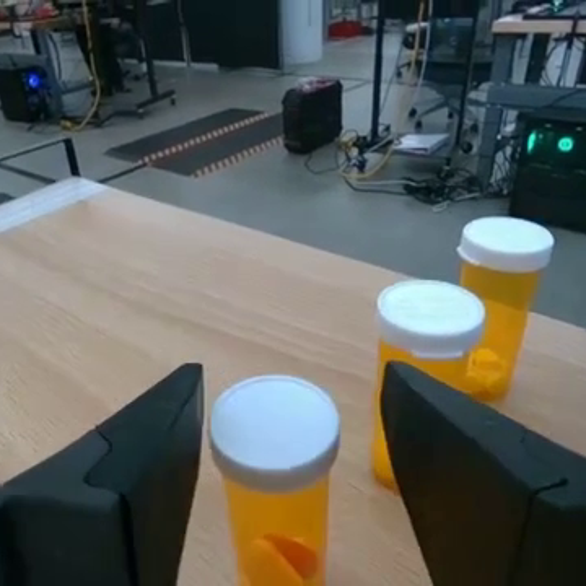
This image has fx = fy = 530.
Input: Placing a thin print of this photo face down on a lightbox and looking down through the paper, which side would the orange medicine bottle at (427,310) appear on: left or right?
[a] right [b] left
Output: [b] left
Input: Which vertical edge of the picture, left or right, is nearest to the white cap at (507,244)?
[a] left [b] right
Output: [b] right
